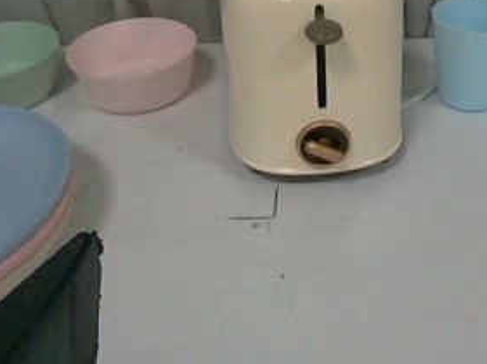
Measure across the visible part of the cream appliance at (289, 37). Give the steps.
Physical size ≈ 12.1 cm
Opposite edges: (224, 37), (401, 37)
Size in pixels = 401 - 224 = 177 px
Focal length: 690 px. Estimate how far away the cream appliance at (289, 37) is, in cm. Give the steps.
Distance from the camera = focal length · physical size / size in pixels = 690 · 12.1 / 177 = 47.2 cm
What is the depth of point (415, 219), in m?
0.48
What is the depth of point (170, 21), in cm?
67.1
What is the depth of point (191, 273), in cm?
44.0
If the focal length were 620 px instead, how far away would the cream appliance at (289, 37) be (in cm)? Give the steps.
Distance from the camera = focal length · physical size / size in pixels = 620 · 12.1 / 177 = 42.4 cm
